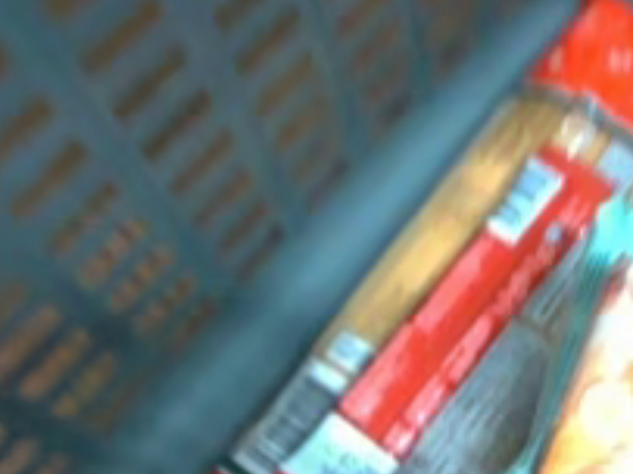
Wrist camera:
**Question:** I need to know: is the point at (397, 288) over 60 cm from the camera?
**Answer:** no

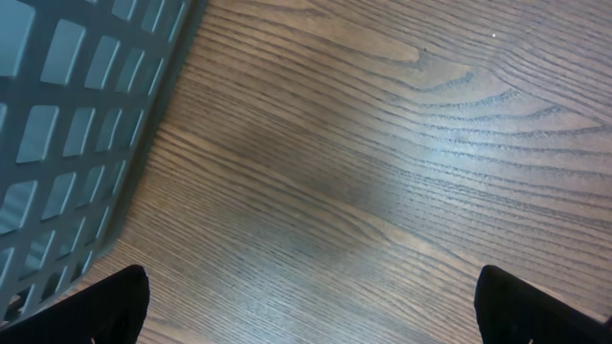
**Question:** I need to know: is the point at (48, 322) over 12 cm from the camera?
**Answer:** no

